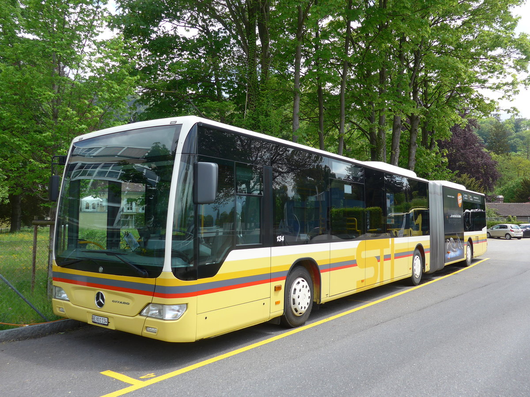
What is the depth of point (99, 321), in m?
5.43
